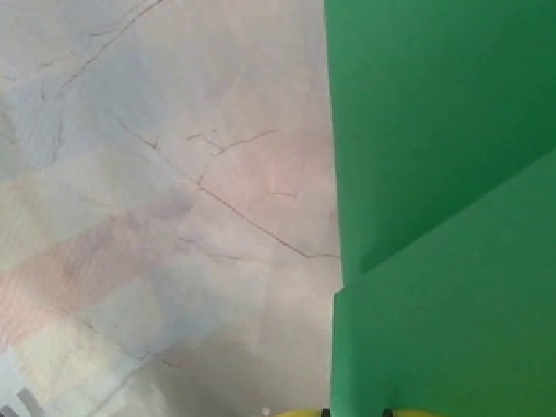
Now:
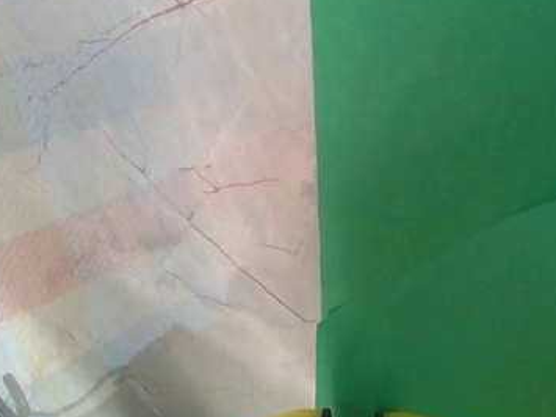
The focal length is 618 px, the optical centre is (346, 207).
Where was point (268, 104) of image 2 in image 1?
[263, 63]
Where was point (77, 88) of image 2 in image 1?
[89, 79]
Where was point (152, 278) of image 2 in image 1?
[167, 248]
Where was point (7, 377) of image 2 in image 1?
[22, 392]
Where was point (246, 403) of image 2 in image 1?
[261, 352]
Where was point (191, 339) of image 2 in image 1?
[207, 300]
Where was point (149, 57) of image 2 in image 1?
[156, 39]
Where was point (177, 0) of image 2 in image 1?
out of view
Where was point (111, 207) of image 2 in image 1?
[126, 187]
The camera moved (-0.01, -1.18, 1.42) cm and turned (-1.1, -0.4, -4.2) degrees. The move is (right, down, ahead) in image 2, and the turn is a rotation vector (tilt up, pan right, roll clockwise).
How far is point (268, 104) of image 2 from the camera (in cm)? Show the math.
Match in image 1: (263, 63)
Lens distortion: small
With the camera's turn undone = (263, 63) rotated by (1.1, 0.4, 4.2) degrees = (278, 45)
Shift in y = 45 - 104 = -59 px
Pixels from centre = 45 - 207 = -162 px
Depth = (focal length * move down - pixels from centre * move ahead) / shift = (618 * (-1.18) - (-162) * 1.42) / (-59) = (-729.24 - (-230.04)) / (-59) = -499.2 / (-59) = 8.5 cm
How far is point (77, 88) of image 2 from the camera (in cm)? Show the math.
Match in image 1: (89, 79)
Lens distortion: small
With the camera's turn undone = (89, 79) rotated by (1.1, 0.4, 4.2) degrees = (103, 49)
Shift in y = 49 - 88 = -39 px
Pixels from centre = 49 - 207 = -158 px
Depth = (focal length * move down - pixels from centre * move ahead) / shift = (618 * (-1.18) - (-158) * 1.42) / (-39) = (-729.24 - (-224.36)) / (-39) = -504.88 / (-39) = 12.9 cm
